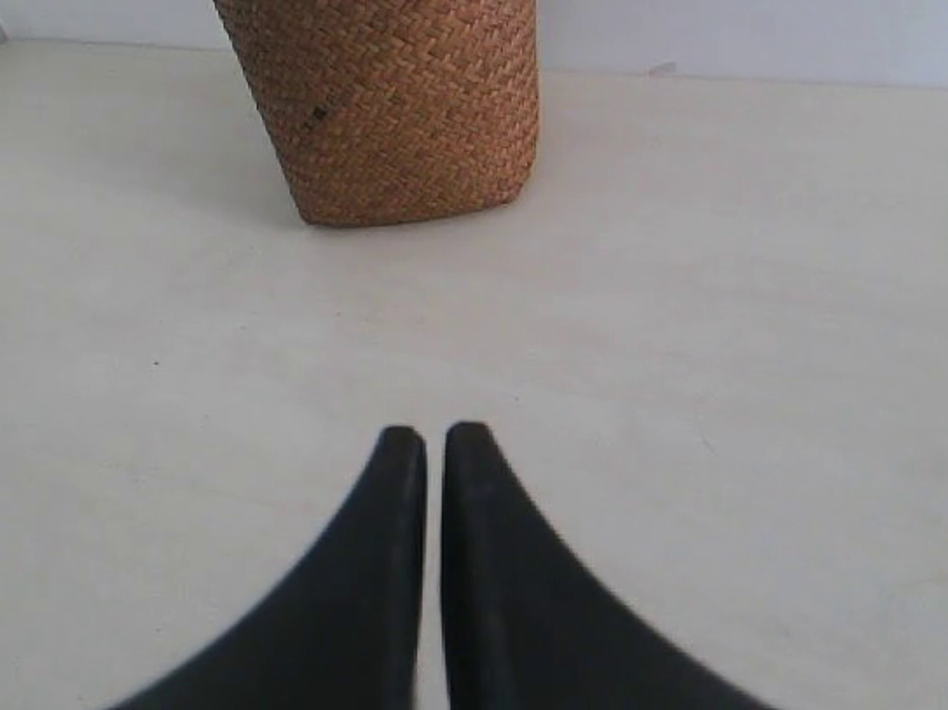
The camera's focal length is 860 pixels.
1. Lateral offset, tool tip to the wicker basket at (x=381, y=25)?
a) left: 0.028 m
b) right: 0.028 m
a) left: 0.028 m
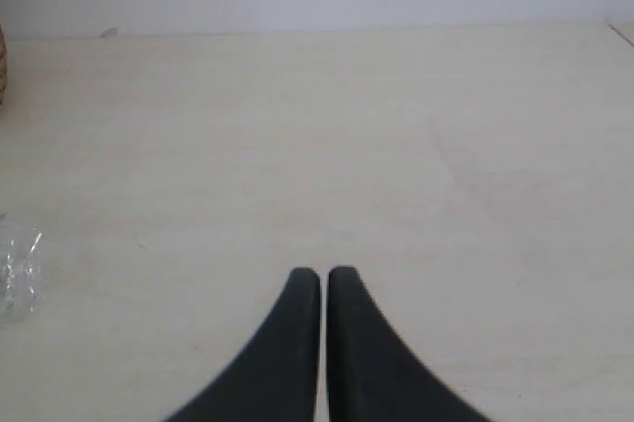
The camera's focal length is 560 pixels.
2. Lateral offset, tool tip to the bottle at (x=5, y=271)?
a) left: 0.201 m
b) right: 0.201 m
a) left: 0.201 m
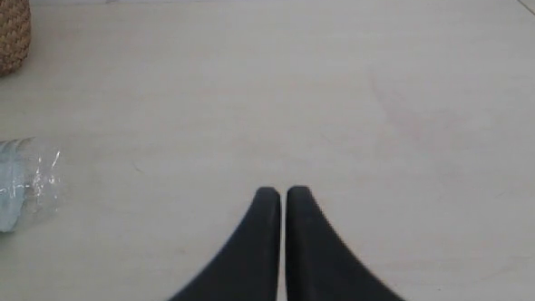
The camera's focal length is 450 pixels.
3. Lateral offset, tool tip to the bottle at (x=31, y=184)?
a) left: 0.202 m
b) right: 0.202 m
a) left: 0.202 m
